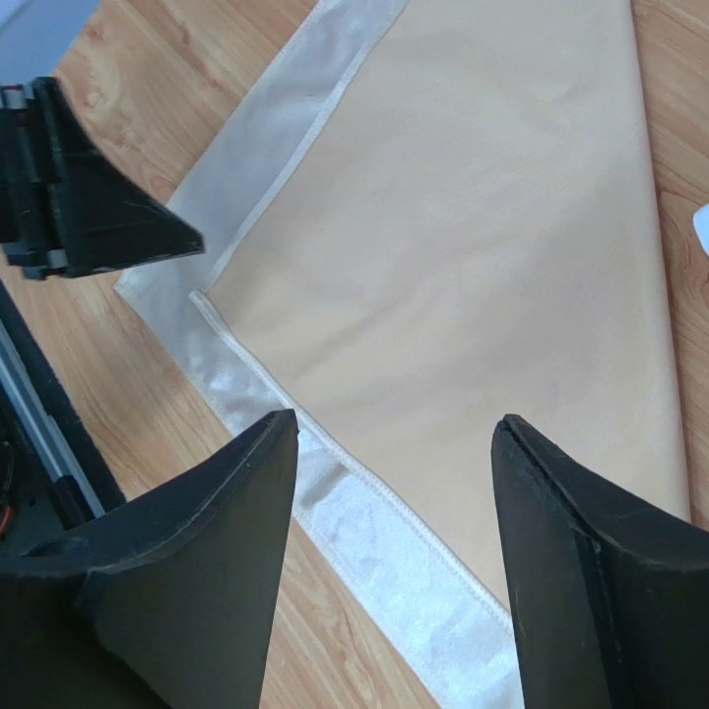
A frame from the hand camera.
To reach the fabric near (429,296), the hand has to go right.
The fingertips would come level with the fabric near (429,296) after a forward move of 177 mm.
